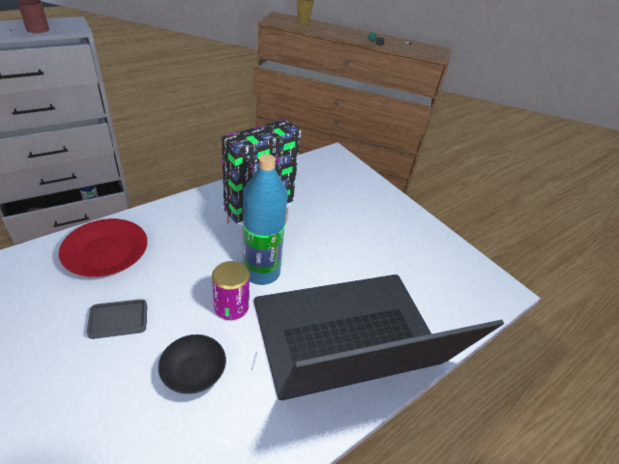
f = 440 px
1. Guess how far the tray at (117, 319) is from the lens. Answer in a sentence.
Looking through the camera, the tray at (117, 319) is about 88.5 cm away.
2. how far between the tray at (117, 319) and the can at (230, 290)
Answer in a sentence.
A straight line from the tray at (117, 319) to the can at (230, 290) would be 24.7 cm long.
3. Please verify whether the lens is less than 45 cm from point (292, 250). Return a boolean.
False
4. Who is nearer to the camera, the box at (247, 160) or point (305, 255)? Answer in a sentence.
Of the box at (247, 160) and point (305, 255), the lower depth value goes to the box at (247, 160).
5. Which is farther out, point (400, 356) or the can at (230, 290)? Answer in a sentence.
Given point (400, 356) and the can at (230, 290), the farther one from the lens is the can at (230, 290).
6. Distance from camera to the bowl at (191, 363): does it exceed 54 cm? Return a boolean.
True
